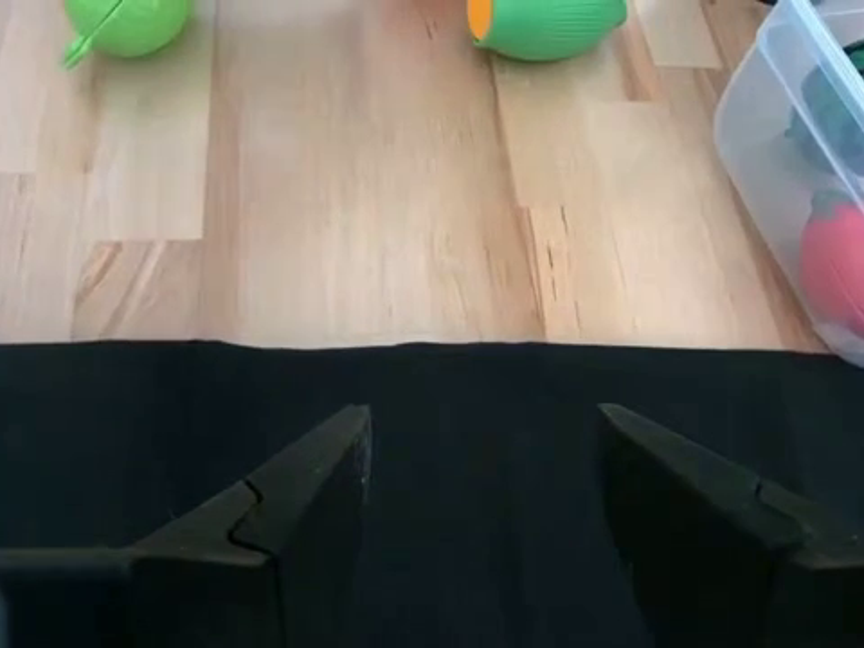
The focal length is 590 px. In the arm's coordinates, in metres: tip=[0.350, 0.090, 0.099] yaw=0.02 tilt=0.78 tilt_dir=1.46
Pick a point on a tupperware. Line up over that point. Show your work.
Tupperware: pixel (764, 180)
Spot straight below the gripper: (430, 500)
Error right in the image ≈ 0.153 m
Error up in the image ≈ 0.144 m
Image right, in the arm's axes = (cos(yaw), sin(yaw)) = (cos(0.02), sin(0.02)) = (1.000, 0.020)
Image up, in the arm's axes = (-sin(yaw), cos(yaw)) = (-0.020, 1.000)
Move = error right × image right + error up × image up = 0.153 × (1.000, 0.020) + 0.144 × (-0.020, 1.000) = (0.150, 0.147) m
Target = tip + move = (0.350, 0.090) + (0.150, 0.147) = (0.500, 0.237) m
Length of the move = √(0.150² + 0.147²) = 0.210 m
Lined up to begin with (within 0.02 m)? 0.210 ≥ 0.02, so no
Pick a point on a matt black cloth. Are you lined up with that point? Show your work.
Matt black cloth: pixel (459, 450)
Spot straight below the gripper: (430, 500)
Error right in the image ≈ 0.010 m
Error up in the image ≈ 0.018 m
Image right, in the arm's axes = (cos(yaw), sin(yaw)) = (cos(0.02), sin(0.02)) = (1.000, 0.020)
Image up, in the arm's axes = (-sin(yaw), cos(yaw)) = (-0.020, 1.000)
Move = error right × image right + error up × image up = 0.010 × (1.000, 0.020) + 0.018 × (-0.020, 1.000) = (0.010, 0.018) m
Target = tip + move = (0.350, 0.090) + (0.010, 0.018) = (0.360, 0.108) m
Length of the move = √(0.010² + 0.018²) = 0.021 m
Lined up (within 0.02 m)? 0.021 ≥ 0.02, so no
